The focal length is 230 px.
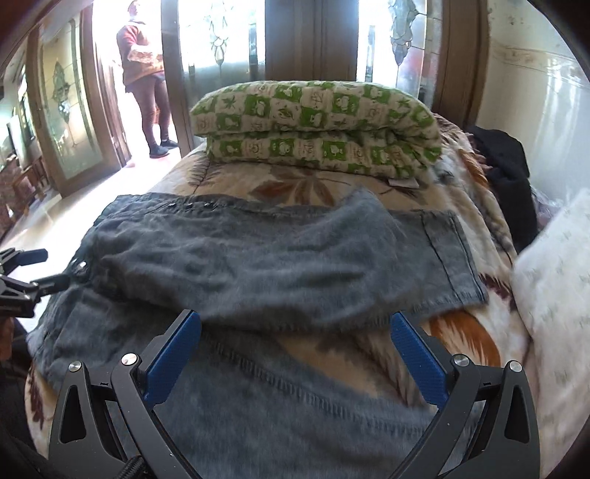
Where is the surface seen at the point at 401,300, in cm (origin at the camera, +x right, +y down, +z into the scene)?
(10.0, 5.0, 18.8)

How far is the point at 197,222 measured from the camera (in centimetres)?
27.9

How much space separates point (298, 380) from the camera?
162 millimetres

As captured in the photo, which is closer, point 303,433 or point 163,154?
point 303,433

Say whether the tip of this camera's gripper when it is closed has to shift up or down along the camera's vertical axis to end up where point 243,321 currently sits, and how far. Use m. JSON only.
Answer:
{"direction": "down", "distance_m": 0.026}

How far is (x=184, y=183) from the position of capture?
376 millimetres

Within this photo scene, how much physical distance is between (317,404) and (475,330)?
0.663 feet

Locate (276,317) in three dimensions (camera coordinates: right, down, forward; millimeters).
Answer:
(-14, 58, 179)

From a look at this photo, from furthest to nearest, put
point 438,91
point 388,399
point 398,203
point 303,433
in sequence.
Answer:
1. point 438,91
2. point 398,203
3. point 388,399
4. point 303,433

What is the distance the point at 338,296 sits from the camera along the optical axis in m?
0.187

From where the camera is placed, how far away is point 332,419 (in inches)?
5.34

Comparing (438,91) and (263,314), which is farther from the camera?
(438,91)

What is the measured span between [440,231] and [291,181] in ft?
0.804

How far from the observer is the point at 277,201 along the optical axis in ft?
1.090

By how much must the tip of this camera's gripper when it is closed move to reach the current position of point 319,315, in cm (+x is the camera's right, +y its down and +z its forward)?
(2.1, 2.0, 5.0)

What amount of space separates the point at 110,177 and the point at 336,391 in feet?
7.000

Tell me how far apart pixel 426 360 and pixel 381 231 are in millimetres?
164

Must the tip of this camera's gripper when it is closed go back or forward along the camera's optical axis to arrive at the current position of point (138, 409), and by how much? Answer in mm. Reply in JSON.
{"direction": "back", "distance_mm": 89}

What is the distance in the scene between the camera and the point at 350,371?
0.177 metres

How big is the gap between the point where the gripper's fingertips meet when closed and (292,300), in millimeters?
54

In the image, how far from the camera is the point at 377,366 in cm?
17.9

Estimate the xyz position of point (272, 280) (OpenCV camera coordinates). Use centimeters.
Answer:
(-1.8, 3.1, 19.9)

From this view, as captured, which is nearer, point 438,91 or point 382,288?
point 382,288

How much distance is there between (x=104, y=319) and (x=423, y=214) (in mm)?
435

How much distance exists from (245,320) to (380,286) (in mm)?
119

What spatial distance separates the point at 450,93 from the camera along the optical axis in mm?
630

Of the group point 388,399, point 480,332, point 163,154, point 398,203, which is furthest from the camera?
point 163,154
